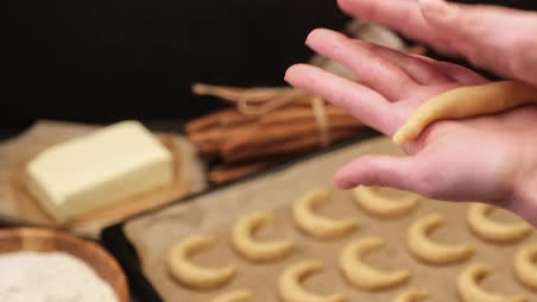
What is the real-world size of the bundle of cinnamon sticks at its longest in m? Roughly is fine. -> 0.13
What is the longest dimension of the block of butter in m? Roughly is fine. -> 0.11
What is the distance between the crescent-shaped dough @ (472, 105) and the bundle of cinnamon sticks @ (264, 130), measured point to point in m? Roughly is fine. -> 0.31
